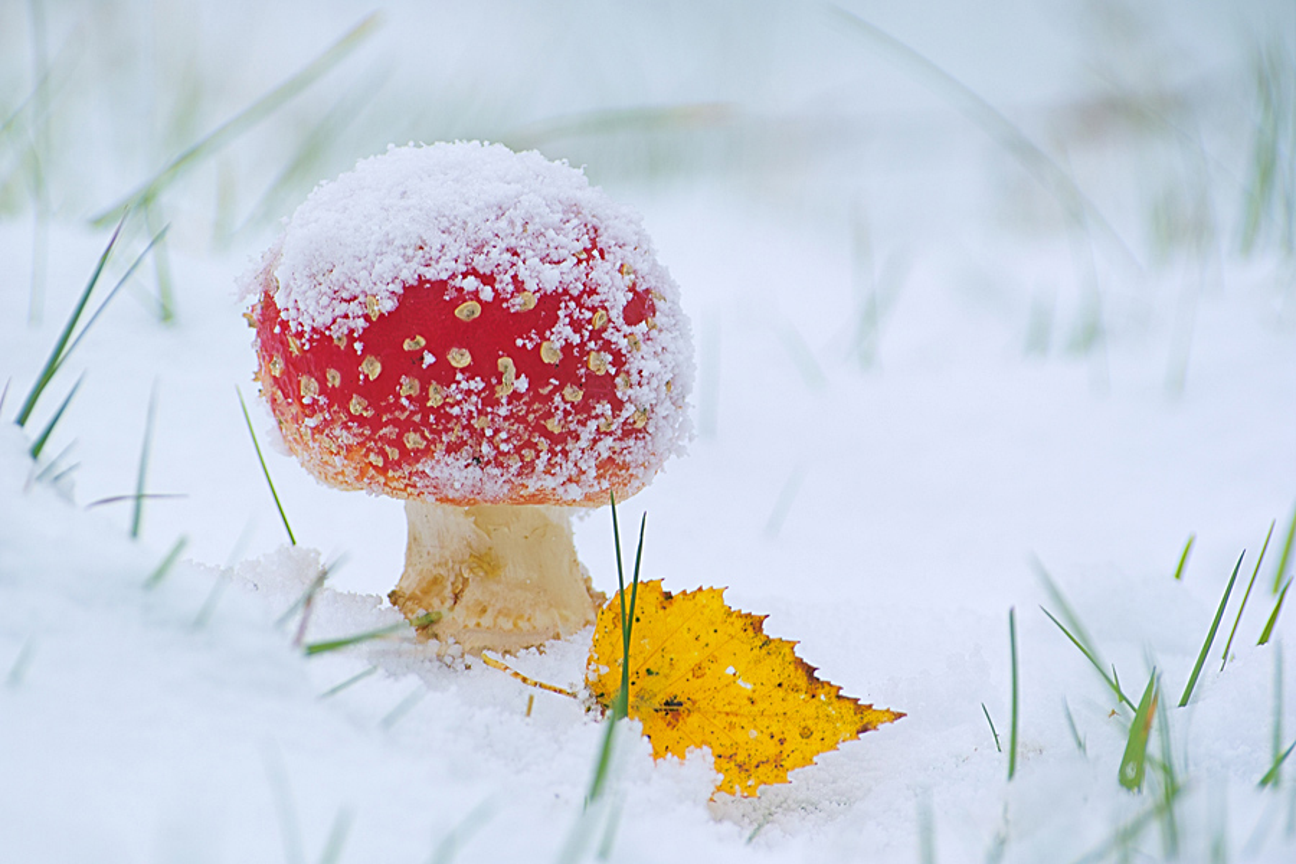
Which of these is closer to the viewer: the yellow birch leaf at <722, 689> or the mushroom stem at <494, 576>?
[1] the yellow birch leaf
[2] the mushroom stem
[1]
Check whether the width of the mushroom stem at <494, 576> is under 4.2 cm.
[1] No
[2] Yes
[2]
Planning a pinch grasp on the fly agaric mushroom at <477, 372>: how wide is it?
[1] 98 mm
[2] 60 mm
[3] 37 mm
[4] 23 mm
[2]
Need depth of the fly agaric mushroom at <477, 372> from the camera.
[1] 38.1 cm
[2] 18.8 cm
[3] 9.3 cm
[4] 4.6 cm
[2]
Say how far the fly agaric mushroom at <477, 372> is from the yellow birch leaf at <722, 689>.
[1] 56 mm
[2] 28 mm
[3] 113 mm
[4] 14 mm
[1]
